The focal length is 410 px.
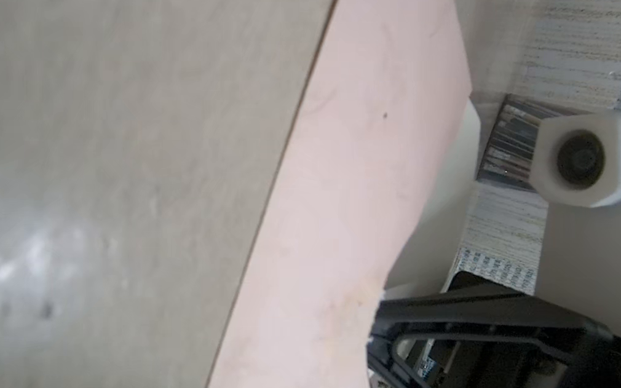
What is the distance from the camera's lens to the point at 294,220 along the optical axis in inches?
3.10

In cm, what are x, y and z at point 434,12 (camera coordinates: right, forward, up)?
(3.1, 12.2, 4.4)

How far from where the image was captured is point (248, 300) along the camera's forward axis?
0.236ft

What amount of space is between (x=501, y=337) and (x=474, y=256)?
0.55 m

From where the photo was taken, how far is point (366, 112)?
0.10 m

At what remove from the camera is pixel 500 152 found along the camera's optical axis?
0.43 metres

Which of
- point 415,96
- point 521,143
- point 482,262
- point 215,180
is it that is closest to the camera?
point 215,180

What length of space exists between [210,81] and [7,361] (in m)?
0.04

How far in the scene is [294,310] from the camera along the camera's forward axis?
91mm

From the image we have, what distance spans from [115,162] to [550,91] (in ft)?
2.13

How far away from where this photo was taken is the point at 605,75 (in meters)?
0.57

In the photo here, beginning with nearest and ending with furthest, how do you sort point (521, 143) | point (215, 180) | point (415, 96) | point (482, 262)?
point (215, 180) < point (415, 96) < point (521, 143) < point (482, 262)

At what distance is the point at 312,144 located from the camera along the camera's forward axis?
0.08m

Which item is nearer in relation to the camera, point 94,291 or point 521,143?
point 94,291

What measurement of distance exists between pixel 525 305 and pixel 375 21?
0.13 m

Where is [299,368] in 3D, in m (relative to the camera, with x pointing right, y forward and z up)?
(-0.003, 0.105, -0.043)

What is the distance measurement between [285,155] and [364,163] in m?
0.04

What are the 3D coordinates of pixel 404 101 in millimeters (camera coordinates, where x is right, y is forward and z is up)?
(24, 119, 22)

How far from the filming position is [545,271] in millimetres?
206

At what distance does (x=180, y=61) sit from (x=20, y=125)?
0.02 metres

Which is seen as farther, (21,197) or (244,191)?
(244,191)

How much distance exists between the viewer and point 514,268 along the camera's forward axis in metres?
0.65

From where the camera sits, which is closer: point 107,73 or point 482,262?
point 107,73
